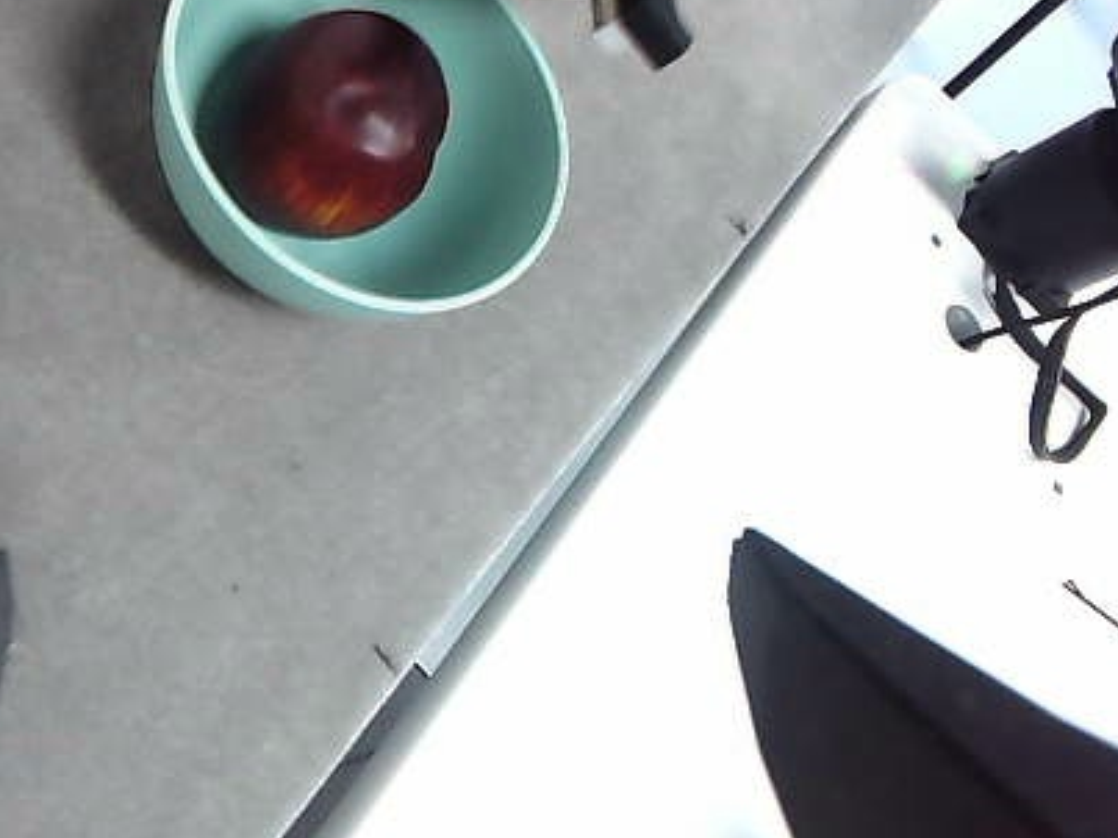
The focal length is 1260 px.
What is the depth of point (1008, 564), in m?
0.466
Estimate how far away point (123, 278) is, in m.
0.347
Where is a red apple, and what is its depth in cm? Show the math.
Position in the image: (342, 106)
Opposite edges: (308, 234), (368, 11)
Size in pixels = √((368 − 308)² + (234 − 11)²) = 231 px
Actual size ≈ 6.3 cm
Distance = focal length × actual size / size in pixels = 1260 × 6.3 / 231 = 34.4 cm
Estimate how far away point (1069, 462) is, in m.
0.504
